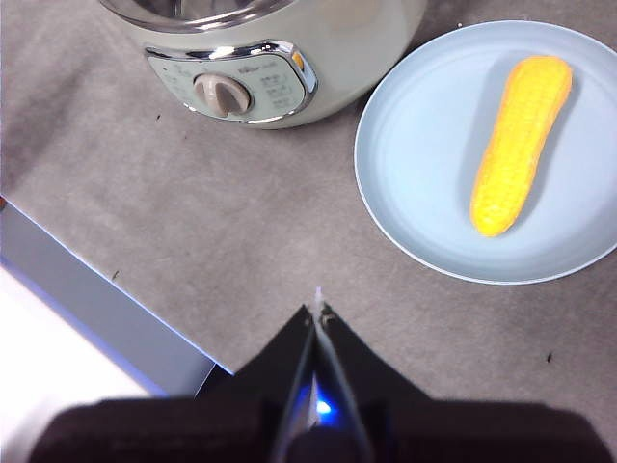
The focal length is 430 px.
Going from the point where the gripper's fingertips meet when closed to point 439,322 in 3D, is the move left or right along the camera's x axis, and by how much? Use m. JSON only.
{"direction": "right", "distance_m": 0.086}

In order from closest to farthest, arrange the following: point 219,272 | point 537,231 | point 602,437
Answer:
point 602,437
point 537,231
point 219,272

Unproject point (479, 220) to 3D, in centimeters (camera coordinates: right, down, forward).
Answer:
(10.9, -0.7, 29.0)

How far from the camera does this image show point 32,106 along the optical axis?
0.482 metres

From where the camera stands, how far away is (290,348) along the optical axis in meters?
0.099

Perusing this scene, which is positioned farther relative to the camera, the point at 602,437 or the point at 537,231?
the point at 537,231

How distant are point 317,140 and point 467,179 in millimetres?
128

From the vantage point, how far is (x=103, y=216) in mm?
410

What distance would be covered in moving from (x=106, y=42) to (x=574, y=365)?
1.737 ft

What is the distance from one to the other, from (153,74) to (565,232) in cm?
40.1

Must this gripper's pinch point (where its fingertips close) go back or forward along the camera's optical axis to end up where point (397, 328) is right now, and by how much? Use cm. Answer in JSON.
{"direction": "forward", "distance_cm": 17.5}

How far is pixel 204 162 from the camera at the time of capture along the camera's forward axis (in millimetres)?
398

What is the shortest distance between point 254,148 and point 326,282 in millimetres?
141

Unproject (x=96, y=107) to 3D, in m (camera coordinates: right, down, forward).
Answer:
(-0.228, -0.128, 0.454)

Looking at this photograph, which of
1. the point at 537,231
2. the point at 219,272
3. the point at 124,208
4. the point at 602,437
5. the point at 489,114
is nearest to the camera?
the point at 602,437

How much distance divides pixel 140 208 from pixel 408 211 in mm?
243

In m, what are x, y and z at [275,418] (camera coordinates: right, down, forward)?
(-0.006, 0.029, 0.068)

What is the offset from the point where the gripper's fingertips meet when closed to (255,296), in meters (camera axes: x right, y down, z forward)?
(-0.048, 0.027, 0.212)

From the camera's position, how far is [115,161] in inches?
16.77

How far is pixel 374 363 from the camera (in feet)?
0.305

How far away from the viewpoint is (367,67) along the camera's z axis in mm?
322

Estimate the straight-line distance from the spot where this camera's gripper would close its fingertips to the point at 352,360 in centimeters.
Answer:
4.1

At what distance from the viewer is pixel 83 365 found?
388 millimetres

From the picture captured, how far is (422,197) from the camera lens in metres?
0.329

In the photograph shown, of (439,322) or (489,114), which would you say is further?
(489,114)

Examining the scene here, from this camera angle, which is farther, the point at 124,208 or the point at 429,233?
the point at 124,208

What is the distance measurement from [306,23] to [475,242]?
18.5 centimetres
